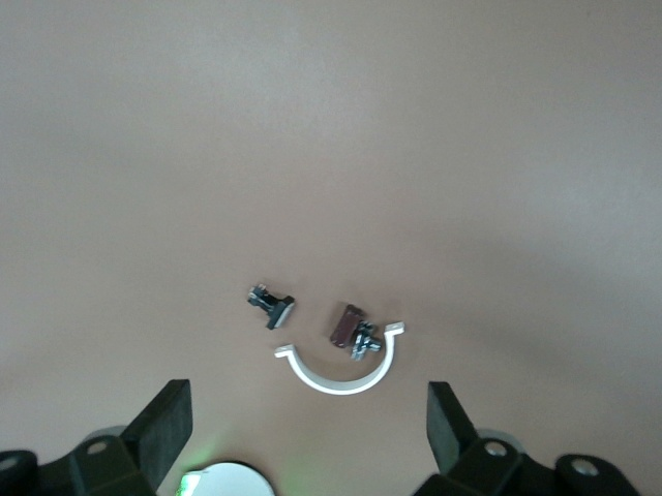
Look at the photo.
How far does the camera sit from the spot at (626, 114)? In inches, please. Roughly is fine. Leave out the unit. 20
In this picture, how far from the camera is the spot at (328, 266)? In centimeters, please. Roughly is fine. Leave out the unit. 59
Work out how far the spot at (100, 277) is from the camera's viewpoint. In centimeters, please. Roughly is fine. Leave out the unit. 65
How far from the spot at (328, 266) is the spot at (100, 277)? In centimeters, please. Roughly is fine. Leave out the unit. 37
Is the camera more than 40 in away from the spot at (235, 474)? No
